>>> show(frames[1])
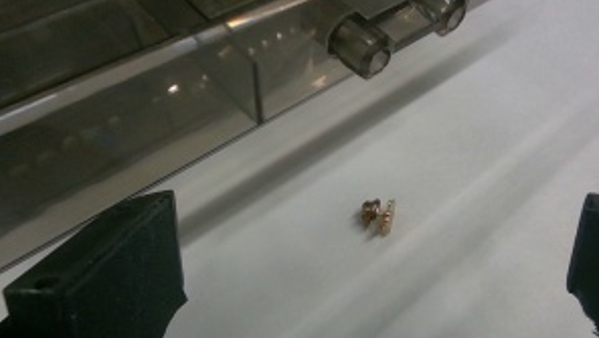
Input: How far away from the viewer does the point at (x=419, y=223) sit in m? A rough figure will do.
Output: 0.16
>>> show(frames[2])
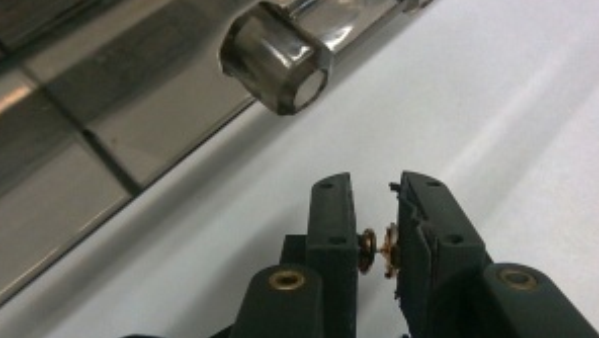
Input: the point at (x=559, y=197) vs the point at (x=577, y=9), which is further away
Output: point at (x=577, y=9)
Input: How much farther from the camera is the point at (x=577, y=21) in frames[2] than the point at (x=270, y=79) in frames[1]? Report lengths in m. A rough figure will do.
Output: 0.07
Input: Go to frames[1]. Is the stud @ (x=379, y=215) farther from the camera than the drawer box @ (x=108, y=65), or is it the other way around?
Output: stud
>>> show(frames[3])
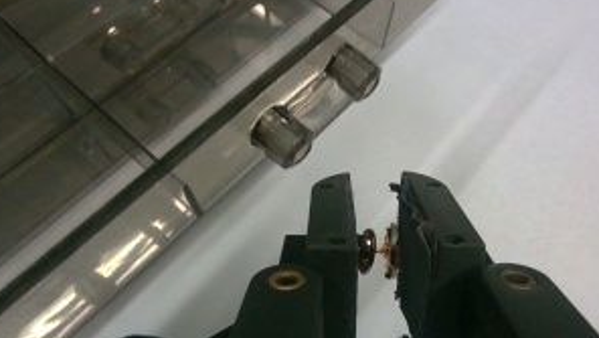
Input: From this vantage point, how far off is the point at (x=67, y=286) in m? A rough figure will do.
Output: 0.08
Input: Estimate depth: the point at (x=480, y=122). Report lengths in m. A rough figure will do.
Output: 0.20
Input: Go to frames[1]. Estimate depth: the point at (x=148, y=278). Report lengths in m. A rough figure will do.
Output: 0.08
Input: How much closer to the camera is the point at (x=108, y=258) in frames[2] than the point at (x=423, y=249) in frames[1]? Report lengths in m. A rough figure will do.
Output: 0.02
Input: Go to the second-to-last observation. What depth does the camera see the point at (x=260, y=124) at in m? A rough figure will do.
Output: 0.15
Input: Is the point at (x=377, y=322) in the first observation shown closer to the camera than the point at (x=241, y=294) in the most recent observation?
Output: yes
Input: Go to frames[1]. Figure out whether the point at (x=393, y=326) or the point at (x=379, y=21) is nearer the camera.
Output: point at (x=379, y=21)
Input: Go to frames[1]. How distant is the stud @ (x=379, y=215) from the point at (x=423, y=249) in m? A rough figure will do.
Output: 0.02
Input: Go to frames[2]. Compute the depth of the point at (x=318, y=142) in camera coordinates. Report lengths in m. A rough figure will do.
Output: 0.14
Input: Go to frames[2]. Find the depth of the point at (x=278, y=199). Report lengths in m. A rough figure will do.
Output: 0.14
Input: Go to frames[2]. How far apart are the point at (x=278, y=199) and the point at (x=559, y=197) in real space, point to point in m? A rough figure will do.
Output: 0.09
